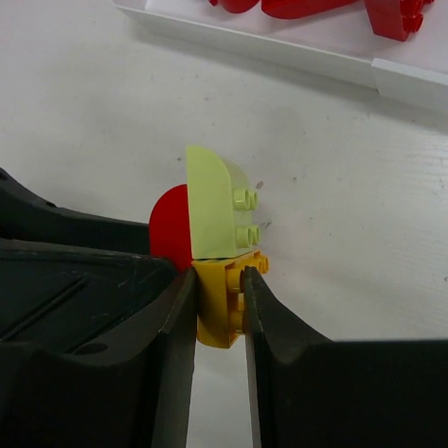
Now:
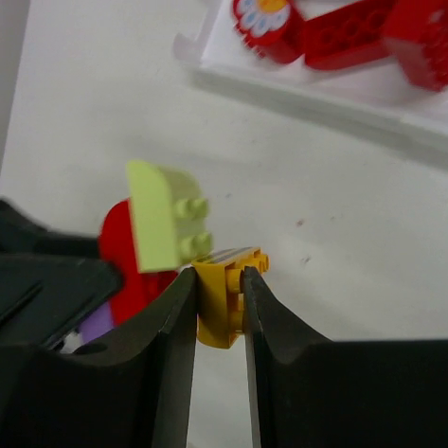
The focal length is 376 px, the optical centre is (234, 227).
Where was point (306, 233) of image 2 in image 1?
[266, 195]
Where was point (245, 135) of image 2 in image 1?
[197, 92]
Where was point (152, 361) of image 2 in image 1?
on the gripper
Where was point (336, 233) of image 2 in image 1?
[298, 194]
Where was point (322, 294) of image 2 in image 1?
[285, 258]
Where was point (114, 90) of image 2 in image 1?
[43, 44]
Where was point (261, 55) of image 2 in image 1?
[213, 2]
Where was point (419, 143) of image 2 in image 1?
[383, 96]
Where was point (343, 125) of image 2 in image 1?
[304, 79]
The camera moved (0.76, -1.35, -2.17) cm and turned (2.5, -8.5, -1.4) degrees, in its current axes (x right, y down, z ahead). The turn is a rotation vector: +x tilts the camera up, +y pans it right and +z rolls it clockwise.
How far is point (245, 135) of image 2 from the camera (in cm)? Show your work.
In image 1: (197, 92)
Lens distortion: small
Without the rotation = (197, 92) rotated by (-2.5, 8.5, 1.4) degrees = (256, 110)
Disparity in y = 110 - 135 = -25 px
Pixels from centre = 110 - 227 = -117 px
Depth = (focal length * move down - pixels from centre * move ahead) / disparity = (376 * (-1.35) - (-117) * (-2.17)) / (-25) = (-507.6 - 253.89) / (-25) = -761.49 / (-25) = 30.5 cm
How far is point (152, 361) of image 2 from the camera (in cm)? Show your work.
In image 1: it moves with the camera, so can't triangulate
Depth ≈ 7.4 cm
